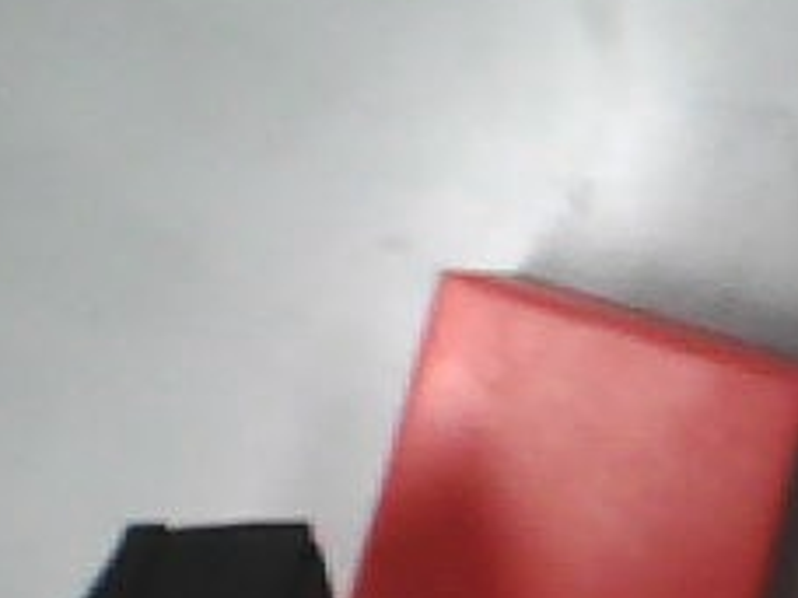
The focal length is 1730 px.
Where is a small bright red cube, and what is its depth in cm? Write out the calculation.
Position in the image: (596, 456)
Endpoints: (393, 458), (766, 565)
Span in the image = √((766 − 393)² + (565 − 458)²) = 388 px
Physical span ≈ 3.2 cm
Distance from the camera = focal length × physical span / span in the image = 1730 × 3.2 / 388 = 14.3 cm
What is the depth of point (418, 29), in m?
0.18
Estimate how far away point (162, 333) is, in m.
0.19
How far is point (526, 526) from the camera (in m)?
0.14
